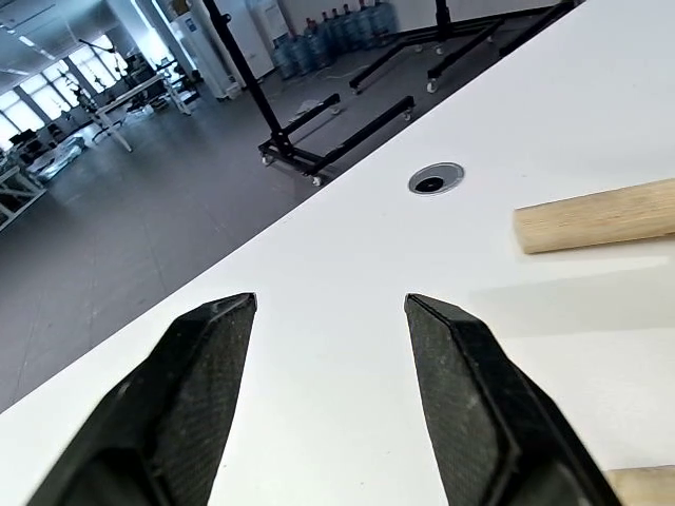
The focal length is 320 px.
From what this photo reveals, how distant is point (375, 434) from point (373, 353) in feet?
0.184

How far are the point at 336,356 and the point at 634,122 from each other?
1.136ft

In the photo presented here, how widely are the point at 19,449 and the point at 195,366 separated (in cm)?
41.9

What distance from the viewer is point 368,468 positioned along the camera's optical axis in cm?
18.8

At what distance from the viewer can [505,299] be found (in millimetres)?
225

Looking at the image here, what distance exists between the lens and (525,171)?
0.307 m

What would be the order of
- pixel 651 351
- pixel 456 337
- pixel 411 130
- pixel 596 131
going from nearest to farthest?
1. pixel 456 337
2. pixel 651 351
3. pixel 596 131
4. pixel 411 130

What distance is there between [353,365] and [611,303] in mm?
169

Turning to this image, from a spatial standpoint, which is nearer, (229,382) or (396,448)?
(229,382)

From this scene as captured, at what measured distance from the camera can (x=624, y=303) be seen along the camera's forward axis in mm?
193

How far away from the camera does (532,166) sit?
0.308 meters

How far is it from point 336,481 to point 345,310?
0.126 m

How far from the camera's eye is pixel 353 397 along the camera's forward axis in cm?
22.1

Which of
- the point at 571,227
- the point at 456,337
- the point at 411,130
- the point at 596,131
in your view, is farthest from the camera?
the point at 411,130

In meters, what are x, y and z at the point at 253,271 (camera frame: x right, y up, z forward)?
(-0.096, 0.005, 0.367)

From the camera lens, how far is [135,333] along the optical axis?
37.2 cm

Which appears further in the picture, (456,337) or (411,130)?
(411,130)

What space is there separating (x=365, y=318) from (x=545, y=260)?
140 mm

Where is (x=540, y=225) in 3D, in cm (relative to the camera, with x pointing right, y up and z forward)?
(14.7, 3.7, 23.2)

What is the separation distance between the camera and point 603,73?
364 millimetres

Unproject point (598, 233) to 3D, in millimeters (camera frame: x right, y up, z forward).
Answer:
(175, 28, 215)

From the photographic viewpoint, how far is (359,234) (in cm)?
34.0

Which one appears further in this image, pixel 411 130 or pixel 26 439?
pixel 411 130
